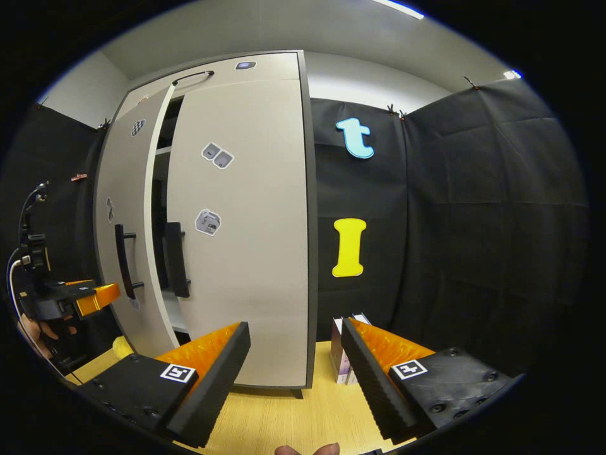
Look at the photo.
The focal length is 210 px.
How far from point <278, 100> is point <319, 177>, in centimetres? A rough figure will do.

About 64 centimetres

Report the depth value at point <295, 247>. I need it in centimetres. A rough figure will do.

About 32 centimetres

Depth to point <228, 227>, please. I need it in centimetres. A rough figure will do.

About 32 centimetres

How distant is point <288, 112> from point <179, 299>, in centimetres? A rough figure will do.

About 45 centimetres

Depth estimate for point <179, 299>, please. I need it in centimetres. A rough figure will do.

About 31 centimetres

If I'm looking through this camera, how far away is point <319, 177>, in centimetres? A rough figure will do.

About 94 centimetres

Point <426, 236> vs point <288, 112>, which is nearer the lens?

Point <288, 112>

